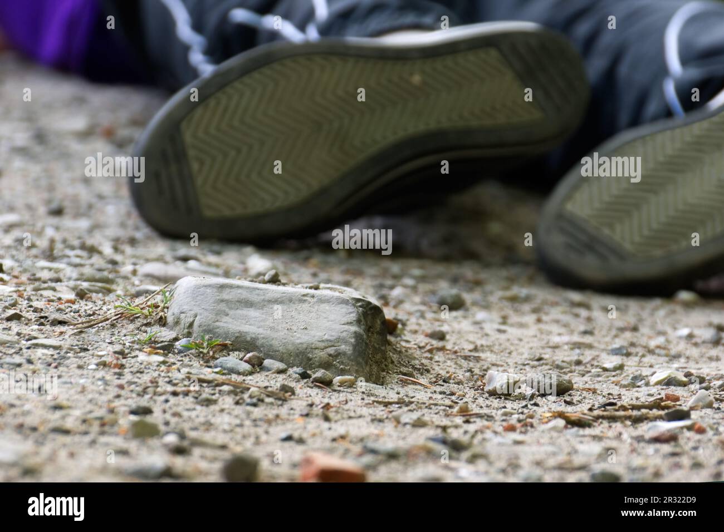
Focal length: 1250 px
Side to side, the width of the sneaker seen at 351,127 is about 101 mm.
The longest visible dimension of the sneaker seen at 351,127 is 280 mm.
